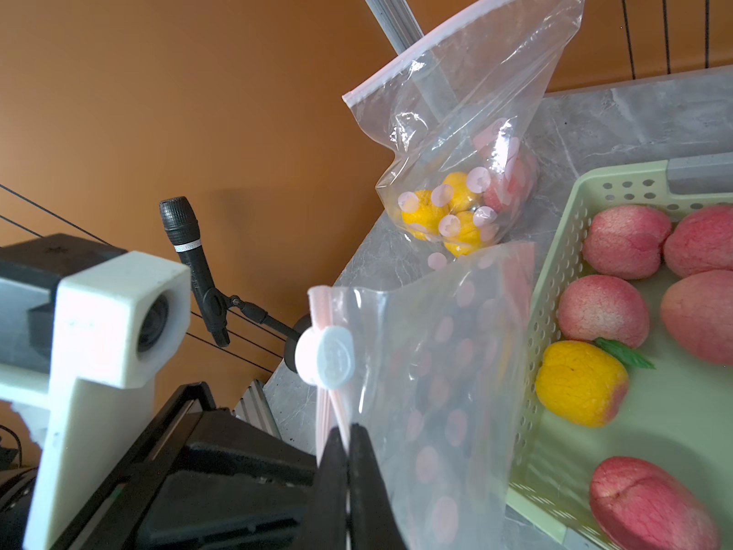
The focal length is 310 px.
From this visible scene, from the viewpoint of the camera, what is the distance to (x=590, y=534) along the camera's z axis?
22.3cm

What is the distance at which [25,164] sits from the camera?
15.35 inches

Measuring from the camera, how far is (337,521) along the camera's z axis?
62mm

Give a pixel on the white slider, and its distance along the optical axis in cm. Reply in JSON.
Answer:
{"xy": [332, 358], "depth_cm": 9.0}

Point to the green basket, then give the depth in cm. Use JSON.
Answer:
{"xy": [552, 266], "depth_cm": 30.1}

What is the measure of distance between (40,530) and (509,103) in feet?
1.349

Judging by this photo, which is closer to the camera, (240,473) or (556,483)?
(240,473)

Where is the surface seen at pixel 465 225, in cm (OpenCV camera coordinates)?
(11.4, -5.4, 36.7)

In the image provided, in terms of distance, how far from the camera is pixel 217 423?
0.428 feet

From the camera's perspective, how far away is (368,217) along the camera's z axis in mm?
697

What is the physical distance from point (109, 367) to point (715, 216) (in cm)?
39.2

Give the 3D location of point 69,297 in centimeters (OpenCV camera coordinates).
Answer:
(-7.2, 0.5, 7.1)

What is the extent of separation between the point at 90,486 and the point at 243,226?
504mm

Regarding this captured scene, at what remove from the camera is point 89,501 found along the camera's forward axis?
0.101 metres

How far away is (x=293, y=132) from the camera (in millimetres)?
566

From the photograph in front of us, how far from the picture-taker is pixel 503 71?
0.323 metres

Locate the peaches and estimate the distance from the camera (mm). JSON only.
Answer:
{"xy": [602, 310], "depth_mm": 268}

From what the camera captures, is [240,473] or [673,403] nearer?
[240,473]

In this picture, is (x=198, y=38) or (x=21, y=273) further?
(x=198, y=38)

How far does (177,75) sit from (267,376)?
0.552 metres
